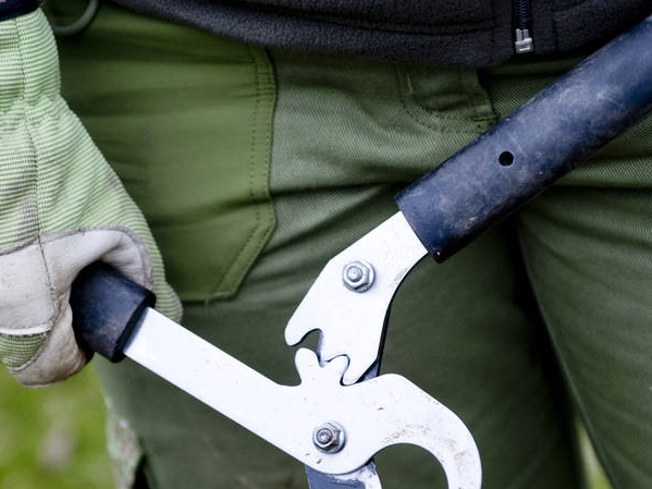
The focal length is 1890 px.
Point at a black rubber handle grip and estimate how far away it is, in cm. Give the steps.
Pixel: (107, 310)
Edges: (103, 264), (111, 361)
Apparent size = sqrt((111 - 103)^2 + (361 - 264)^2) = 97 px
Real size: about 4.4 cm
Depth = focal length * real size / apparent size = 1890 * 4.4 / 97 = 85.7 cm
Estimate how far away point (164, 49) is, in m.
0.895
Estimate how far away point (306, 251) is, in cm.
90.3
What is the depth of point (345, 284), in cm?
82.3
